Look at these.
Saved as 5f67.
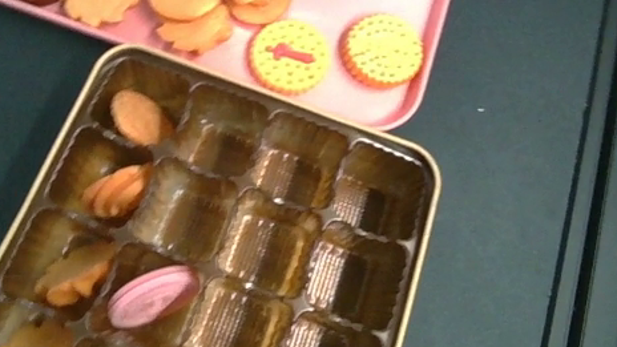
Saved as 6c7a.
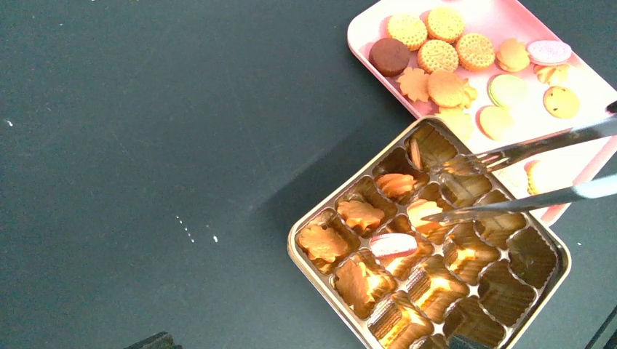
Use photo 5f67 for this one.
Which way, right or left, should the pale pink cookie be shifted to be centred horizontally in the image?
right

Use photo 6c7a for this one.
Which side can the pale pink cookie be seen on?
right

